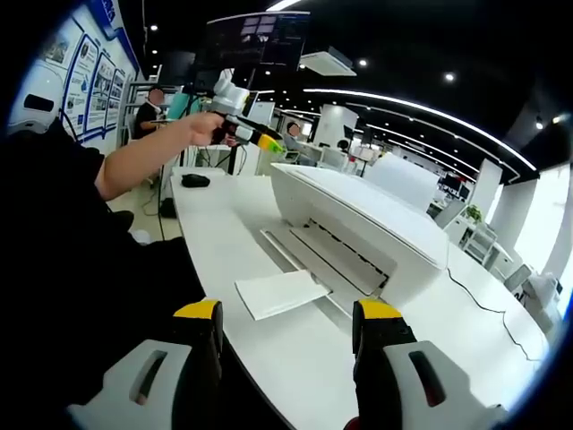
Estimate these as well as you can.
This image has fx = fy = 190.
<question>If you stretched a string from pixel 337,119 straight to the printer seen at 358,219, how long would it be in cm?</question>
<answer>About 533.3 centimeters, straight-line.</answer>
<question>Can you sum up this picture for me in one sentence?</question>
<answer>A fisheye view from a gripper shows a white boxy machine with paper at its front on a white table in a busy office, while a person at the left holds up another gripper-like device.</answer>
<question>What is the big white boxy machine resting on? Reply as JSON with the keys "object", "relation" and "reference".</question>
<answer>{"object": "white boxy machine", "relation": "on", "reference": "white table"}</answer>
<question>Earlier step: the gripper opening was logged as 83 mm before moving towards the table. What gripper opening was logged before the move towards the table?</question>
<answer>83 mm</answer>
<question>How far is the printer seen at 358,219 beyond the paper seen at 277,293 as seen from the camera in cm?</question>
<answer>Around 4.9 centimeters, I think.</answer>
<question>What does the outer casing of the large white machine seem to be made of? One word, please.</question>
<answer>Plastic</answer>
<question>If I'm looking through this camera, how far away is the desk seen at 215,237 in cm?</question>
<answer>Around 36.3 centimeters.</answer>
